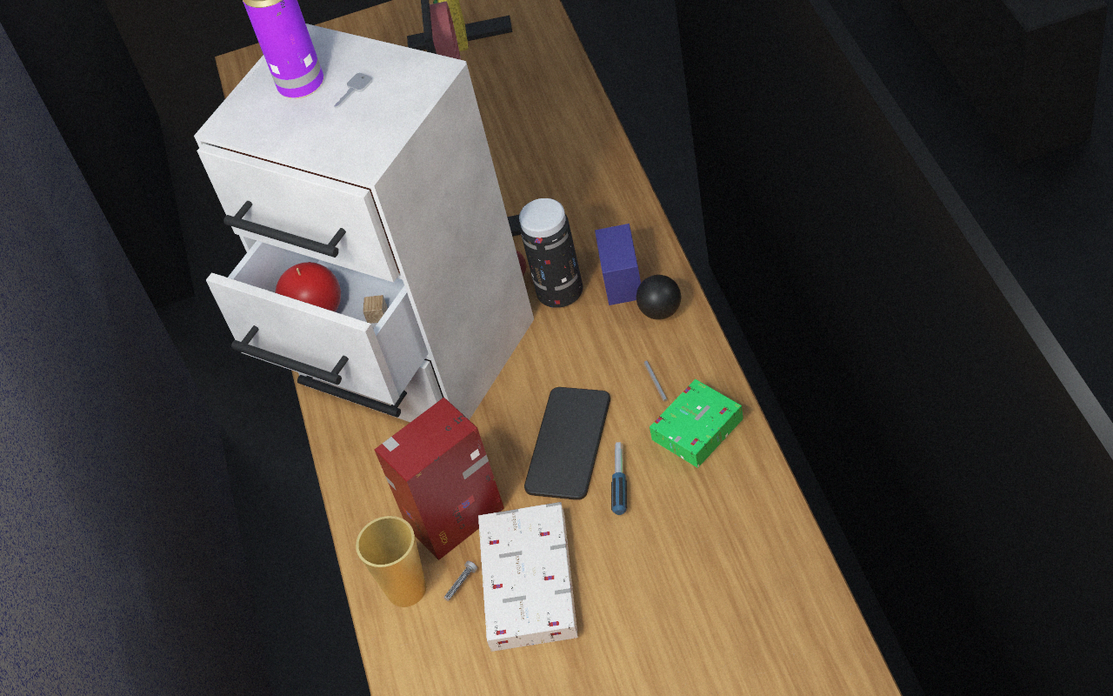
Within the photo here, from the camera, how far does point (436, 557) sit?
1.87 metres

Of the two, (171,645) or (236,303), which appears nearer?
(236,303)

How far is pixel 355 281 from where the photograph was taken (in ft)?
6.46

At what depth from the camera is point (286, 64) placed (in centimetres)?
172.2

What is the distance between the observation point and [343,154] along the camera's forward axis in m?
1.70

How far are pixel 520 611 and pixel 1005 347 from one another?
23.33 inches

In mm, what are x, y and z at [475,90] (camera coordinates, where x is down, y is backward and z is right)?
(-378, -2385, -120)

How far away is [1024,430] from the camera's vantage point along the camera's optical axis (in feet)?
5.59

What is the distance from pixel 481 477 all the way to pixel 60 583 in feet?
1.54

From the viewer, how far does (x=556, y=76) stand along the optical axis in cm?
237.5

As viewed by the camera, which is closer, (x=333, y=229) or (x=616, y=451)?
(x=333, y=229)

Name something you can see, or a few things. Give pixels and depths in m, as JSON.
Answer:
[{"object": "key", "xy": [354, 86], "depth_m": 1.756}]

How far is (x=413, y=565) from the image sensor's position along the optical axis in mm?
1791

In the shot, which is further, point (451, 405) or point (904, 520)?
point (904, 520)

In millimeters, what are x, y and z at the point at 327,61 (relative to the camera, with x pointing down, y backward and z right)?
(-317, -1796, -254)

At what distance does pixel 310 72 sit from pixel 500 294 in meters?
0.39

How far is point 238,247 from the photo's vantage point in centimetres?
348.7

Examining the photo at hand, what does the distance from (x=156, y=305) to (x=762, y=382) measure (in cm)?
128.5
